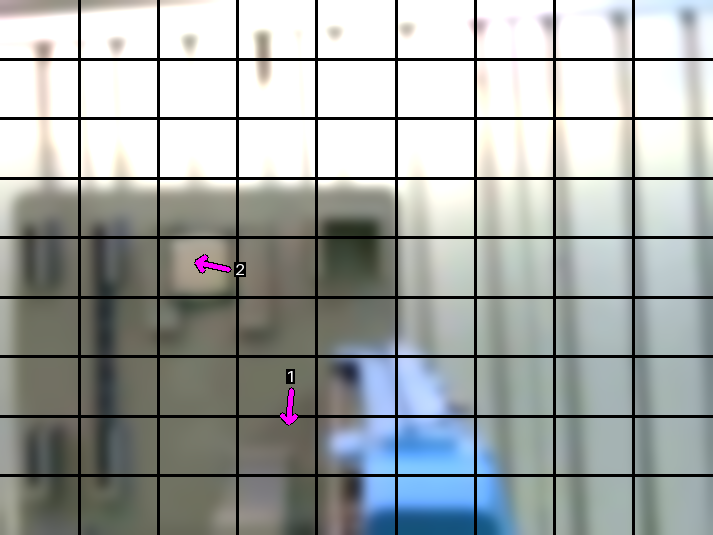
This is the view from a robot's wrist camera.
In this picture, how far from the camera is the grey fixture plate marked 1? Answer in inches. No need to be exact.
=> 19 inches
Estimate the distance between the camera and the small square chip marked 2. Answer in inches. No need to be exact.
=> 19 inches
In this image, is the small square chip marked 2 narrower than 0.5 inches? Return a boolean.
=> False
